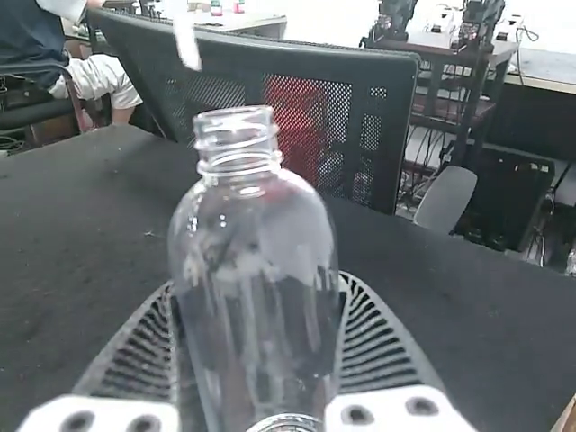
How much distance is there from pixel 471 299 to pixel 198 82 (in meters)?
0.48

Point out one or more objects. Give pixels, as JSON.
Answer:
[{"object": "bottle", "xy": [256, 270]}]

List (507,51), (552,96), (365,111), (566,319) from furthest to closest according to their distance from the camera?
(552,96), (507,51), (365,111), (566,319)

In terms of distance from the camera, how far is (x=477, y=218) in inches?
68.36

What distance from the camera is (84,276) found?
1.313 ft

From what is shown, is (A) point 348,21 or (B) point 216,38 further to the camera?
(A) point 348,21

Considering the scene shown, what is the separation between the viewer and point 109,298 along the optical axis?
37.4 cm

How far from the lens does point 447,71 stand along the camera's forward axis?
3.828ft

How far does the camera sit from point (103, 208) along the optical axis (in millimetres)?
508

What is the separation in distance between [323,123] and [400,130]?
102 mm

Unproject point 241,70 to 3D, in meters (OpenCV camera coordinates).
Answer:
(-0.056, -0.193, 0.559)

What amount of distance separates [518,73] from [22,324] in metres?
1.68

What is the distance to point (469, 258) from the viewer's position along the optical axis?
429mm

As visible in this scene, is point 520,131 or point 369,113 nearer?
point 369,113

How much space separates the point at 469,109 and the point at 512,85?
586mm

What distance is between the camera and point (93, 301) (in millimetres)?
371

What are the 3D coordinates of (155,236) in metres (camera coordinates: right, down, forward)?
(-0.143, 0.027, 0.459)

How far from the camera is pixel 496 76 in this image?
1308 millimetres
